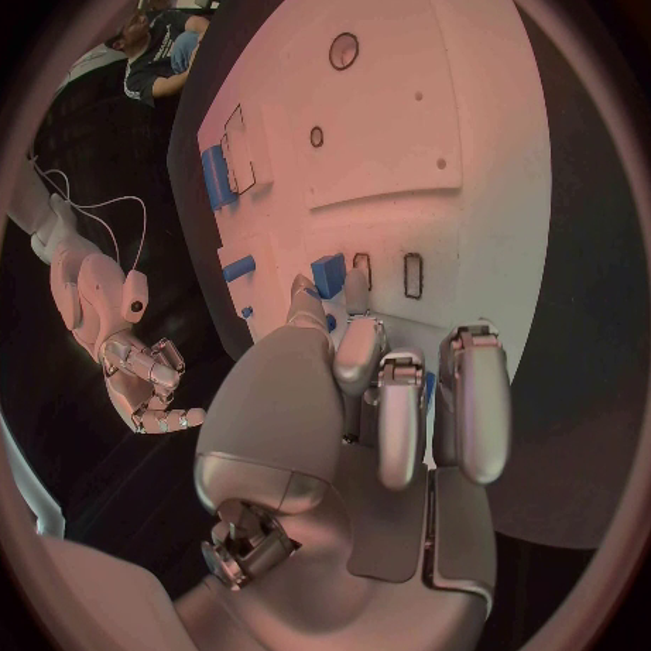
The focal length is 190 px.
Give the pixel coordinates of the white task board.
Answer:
(408, 105)

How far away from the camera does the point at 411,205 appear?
9.9 centimetres

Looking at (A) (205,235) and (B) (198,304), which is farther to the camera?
(B) (198,304)

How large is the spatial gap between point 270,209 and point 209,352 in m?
1.091

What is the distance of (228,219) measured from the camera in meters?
0.251

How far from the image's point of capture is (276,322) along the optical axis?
25.2cm

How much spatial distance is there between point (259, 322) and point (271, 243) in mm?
115

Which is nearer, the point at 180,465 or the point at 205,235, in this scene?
the point at 205,235

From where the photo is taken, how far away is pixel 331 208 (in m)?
0.136

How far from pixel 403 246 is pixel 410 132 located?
0.054m

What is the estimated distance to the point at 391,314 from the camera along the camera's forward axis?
0.134 m

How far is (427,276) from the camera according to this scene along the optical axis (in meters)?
0.106

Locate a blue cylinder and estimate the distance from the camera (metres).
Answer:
(215, 175), 0.180 metres

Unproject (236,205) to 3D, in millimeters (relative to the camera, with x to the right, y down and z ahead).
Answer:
(-118, -128, 222)

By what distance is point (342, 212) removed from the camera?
0.132 meters

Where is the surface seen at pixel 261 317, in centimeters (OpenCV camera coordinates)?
(-9.2, -1.0, 27.1)

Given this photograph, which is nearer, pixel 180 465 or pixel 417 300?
pixel 417 300

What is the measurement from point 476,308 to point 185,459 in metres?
0.908

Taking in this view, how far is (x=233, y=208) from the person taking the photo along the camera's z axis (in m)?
0.229
